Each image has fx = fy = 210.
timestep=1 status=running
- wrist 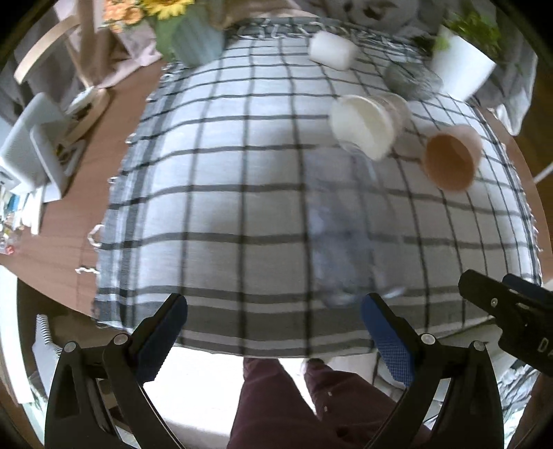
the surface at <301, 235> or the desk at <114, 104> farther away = The desk at <114, 104>.
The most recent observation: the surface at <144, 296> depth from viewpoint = 7.0 inches.
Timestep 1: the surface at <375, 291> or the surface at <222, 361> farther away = The surface at <222, 361>.
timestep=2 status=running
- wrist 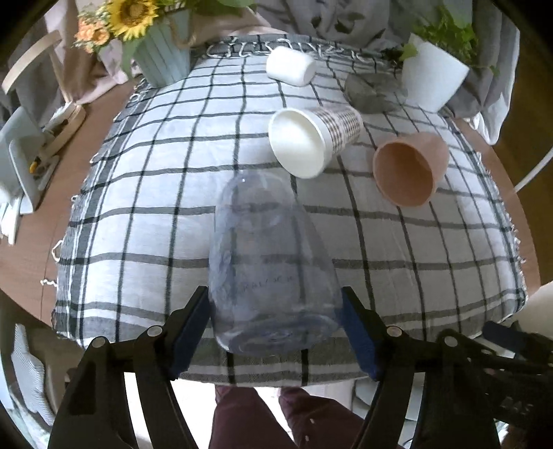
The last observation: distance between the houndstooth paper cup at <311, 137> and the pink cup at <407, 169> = 5.1 inches.
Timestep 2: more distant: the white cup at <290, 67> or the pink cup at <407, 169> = The white cup.
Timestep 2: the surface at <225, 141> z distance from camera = 9.2 inches.
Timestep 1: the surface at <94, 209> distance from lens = 8.8 inches.
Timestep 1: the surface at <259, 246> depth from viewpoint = 7.4 inches.
